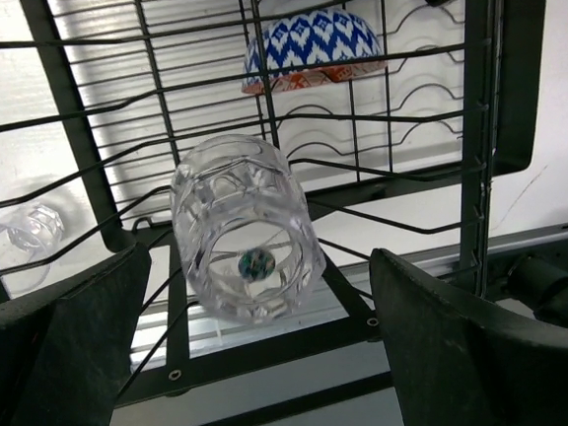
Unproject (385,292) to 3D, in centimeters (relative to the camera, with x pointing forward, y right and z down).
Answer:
(13.0, 3.4, 2.6)

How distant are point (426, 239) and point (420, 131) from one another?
13.8 cm

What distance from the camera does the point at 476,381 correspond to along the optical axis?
7.2cm

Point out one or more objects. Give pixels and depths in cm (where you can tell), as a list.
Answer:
- clear glass cup (246, 231)
- rack (482, 168): 16.1 cm
- blue zigzag bowl (310, 48): 25.7 cm

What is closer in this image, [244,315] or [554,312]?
[244,315]

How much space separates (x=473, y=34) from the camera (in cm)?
14.8

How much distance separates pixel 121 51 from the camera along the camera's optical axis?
1.078 feet

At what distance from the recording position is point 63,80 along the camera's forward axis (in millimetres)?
298

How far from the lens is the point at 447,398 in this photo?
0.08 meters

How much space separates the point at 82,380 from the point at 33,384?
0.02 m

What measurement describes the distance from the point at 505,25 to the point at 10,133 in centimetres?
47.5

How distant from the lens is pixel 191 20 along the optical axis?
1.081 ft

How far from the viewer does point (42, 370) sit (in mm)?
81

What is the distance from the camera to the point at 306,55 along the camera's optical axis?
257 mm

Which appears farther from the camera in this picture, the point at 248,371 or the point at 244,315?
the point at 248,371

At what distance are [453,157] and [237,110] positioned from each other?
0.25 meters

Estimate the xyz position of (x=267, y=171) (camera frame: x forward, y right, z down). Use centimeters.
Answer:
(14.5, -0.6, -1.6)

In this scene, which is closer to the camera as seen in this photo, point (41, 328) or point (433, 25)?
point (41, 328)
